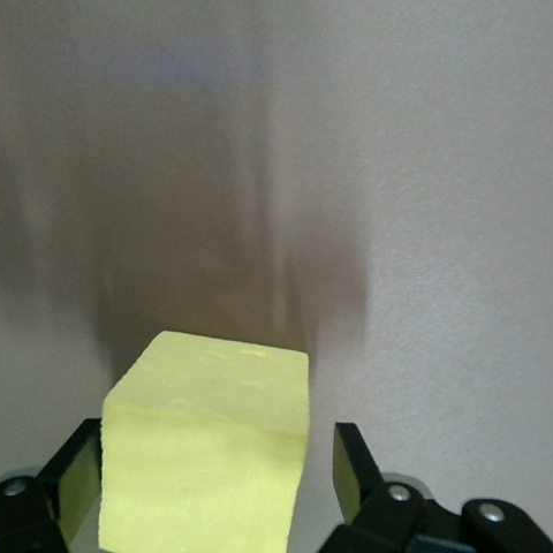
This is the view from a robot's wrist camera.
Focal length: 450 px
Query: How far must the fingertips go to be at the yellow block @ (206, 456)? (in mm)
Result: 40
